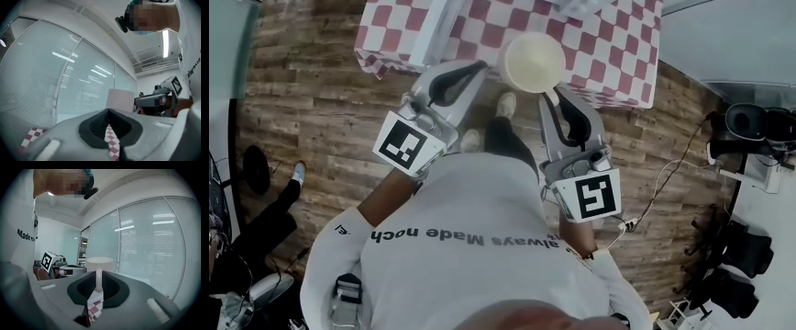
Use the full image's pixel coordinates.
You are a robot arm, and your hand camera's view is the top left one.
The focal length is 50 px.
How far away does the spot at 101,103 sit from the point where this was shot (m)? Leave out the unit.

1.094

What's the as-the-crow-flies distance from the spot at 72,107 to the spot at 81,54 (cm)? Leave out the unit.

100.8

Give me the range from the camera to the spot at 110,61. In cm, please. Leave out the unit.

161.1

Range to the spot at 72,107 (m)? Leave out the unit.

0.743

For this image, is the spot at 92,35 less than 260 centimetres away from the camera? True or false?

True

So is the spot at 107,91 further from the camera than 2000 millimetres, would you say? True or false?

False

